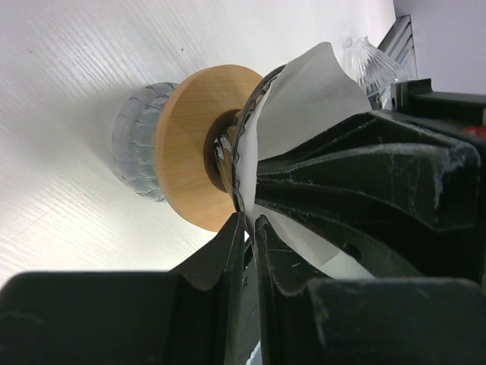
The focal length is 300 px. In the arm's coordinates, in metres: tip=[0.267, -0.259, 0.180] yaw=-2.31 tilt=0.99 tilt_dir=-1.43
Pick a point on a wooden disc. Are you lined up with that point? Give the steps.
Wooden disc: at (220, 89)
Spot straight below the gripper: (248, 221)
Gap right in the picture ≈ 0.026 m, after correcting for the viewing angle (in raw pixels, the point is left of the landing spot)
Gap up in the picture ≈ 0.072 m
Picture right, in the arm's axes = (cos(yaw), sin(yaw)) = (cos(-2.31), sin(-2.31)) = (-0.674, -0.739)
Picture up, in the arm's axes = (-sin(yaw), cos(yaw)) = (0.739, -0.674)
Move = gap right × picture right + gap up × picture up = 0.026 × (-0.674, -0.739) + 0.072 × (0.739, -0.674) = (0.036, -0.068) m
New position = tip + move = (0.267, -0.259) + (0.036, -0.068) = (0.303, -0.327) m
Length of the move = √(0.036² + (-0.068)²) = 0.077 m
Lined up (within 0.02 m)? 0.077 ≥ 0.02, so no
